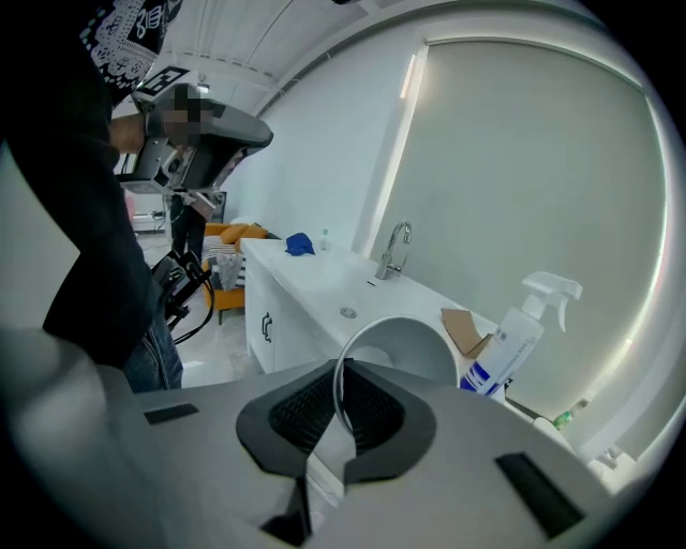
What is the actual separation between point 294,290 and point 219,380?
936 mm

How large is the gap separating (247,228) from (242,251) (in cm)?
145.4

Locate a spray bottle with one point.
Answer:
[513,338]

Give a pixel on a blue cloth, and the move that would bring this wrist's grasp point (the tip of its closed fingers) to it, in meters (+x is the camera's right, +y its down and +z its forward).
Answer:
(299, 245), offset (-0.209, -0.230, 0.667)

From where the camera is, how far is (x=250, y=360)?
3.113ft

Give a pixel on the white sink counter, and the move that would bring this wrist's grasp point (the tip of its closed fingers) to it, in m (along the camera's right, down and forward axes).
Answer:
[321, 281], offset (-0.083, -0.048, 0.548)

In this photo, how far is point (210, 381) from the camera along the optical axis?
0.709m

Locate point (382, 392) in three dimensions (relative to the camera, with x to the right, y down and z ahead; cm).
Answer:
(1.9, 5.3, 6.6)

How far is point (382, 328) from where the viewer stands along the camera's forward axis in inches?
4.52

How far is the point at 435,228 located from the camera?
72.4 centimetres

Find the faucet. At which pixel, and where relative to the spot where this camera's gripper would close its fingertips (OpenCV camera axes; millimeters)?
(384, 268), offset (185, -104, 569)

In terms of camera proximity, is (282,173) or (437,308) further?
(282,173)

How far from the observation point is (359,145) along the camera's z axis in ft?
2.561

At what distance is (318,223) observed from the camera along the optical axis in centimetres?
107.4

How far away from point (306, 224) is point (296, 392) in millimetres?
1248

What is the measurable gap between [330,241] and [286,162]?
1.182 m

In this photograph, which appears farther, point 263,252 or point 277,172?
point 277,172

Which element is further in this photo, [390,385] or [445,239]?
[445,239]

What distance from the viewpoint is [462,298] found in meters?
0.668

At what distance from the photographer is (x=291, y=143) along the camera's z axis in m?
1.314

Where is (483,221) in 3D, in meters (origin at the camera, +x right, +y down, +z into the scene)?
(0.639, -0.268, 0.564)
